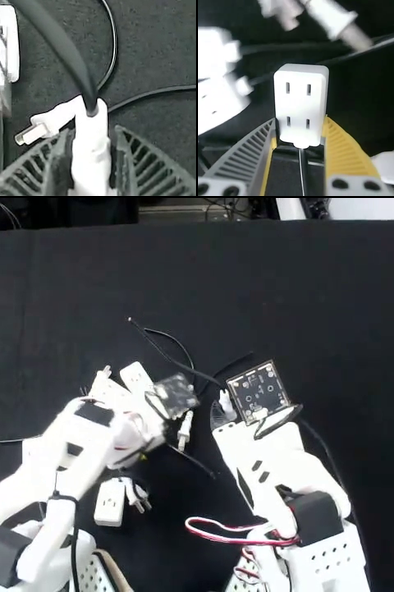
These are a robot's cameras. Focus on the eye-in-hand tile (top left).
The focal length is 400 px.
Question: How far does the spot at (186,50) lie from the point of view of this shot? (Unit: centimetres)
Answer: 28.2 centimetres

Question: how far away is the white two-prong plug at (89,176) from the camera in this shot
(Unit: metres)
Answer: 0.125 metres

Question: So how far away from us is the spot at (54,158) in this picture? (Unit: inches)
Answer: 4.6 inches

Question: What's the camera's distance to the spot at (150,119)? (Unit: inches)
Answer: 10.1 inches

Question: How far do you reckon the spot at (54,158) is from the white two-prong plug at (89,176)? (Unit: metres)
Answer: 0.014 metres

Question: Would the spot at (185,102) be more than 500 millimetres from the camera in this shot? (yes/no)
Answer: no

